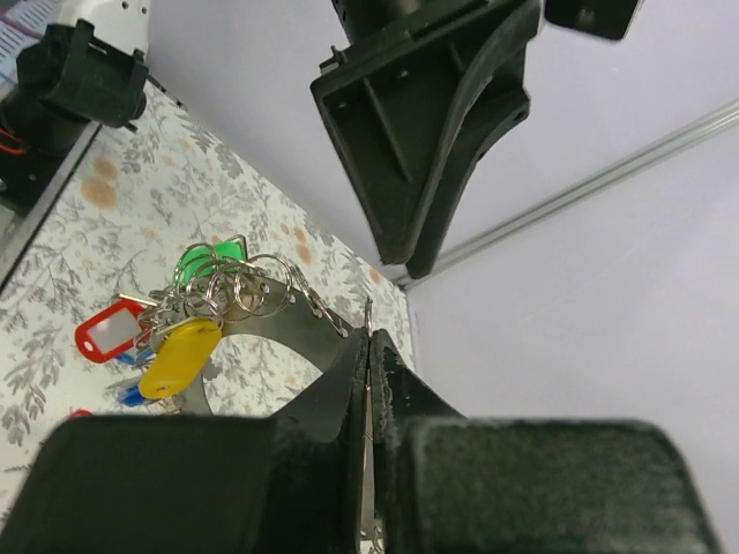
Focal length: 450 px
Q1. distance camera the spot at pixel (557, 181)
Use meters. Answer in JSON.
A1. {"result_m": 0.938}

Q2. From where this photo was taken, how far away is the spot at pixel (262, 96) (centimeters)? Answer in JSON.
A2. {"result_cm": 76.5}

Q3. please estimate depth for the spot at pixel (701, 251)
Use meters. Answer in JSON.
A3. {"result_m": 0.752}

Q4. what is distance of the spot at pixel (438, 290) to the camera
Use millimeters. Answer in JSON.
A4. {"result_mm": 1079}

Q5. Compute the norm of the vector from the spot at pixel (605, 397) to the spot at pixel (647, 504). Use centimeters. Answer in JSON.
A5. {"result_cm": 80.9}

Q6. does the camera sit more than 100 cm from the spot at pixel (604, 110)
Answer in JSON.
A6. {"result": false}

